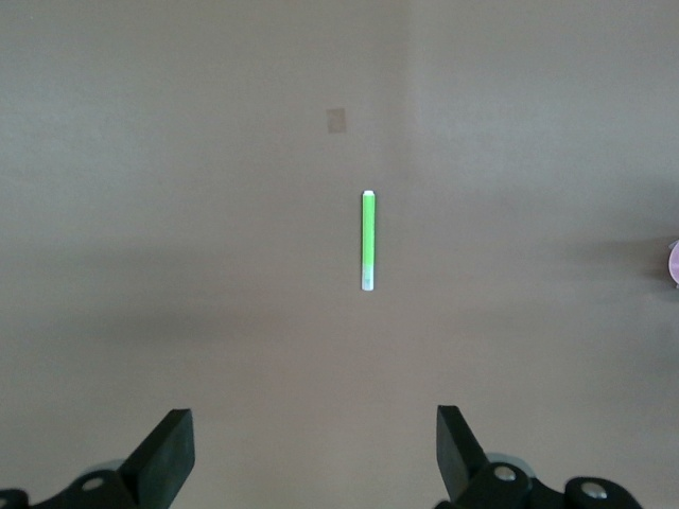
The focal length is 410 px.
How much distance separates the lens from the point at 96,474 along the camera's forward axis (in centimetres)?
10.6

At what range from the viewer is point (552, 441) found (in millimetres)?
625

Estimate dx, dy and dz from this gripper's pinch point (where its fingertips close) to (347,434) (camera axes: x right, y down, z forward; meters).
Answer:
(0.017, 0.194, 0.434)

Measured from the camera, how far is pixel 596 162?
21.81 inches

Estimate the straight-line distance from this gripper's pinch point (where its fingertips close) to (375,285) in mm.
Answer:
403

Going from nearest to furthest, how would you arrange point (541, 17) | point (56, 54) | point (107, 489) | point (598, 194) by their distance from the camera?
point (107, 489) → point (56, 54) → point (541, 17) → point (598, 194)

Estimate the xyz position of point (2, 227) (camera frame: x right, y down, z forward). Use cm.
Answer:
(-43.0, -4.0, 51.5)

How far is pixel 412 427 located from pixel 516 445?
16.7cm

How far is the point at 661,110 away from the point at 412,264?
39.2cm

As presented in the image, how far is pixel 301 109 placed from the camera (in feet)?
1.692

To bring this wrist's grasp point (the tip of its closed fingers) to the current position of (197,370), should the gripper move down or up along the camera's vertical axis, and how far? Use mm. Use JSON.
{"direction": "down", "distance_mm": 92}

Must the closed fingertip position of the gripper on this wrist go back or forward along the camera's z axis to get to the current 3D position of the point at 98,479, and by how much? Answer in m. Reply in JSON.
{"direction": "back", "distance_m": 0.060}

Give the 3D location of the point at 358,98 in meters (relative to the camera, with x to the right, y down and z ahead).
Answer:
(0.019, -0.203, 0.518)

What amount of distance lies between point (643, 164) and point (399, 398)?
46.9cm

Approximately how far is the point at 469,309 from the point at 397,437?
21.8cm

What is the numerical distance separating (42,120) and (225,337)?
35.0 cm

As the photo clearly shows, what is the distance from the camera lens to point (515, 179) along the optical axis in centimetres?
55.0

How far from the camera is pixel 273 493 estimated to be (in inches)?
23.94

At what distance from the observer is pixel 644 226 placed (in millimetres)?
575

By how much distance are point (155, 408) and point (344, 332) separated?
11.23 inches

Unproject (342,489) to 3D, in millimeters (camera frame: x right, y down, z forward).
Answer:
(-1, 347, 615)

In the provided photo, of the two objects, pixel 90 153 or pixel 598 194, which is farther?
pixel 598 194

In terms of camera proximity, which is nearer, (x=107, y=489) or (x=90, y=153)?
(x=107, y=489)

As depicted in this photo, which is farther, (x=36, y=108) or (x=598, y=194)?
(x=598, y=194)

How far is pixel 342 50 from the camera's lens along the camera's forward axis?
19.94 inches

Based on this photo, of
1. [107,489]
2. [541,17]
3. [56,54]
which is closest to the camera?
[107,489]

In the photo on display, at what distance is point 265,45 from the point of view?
1.639 feet
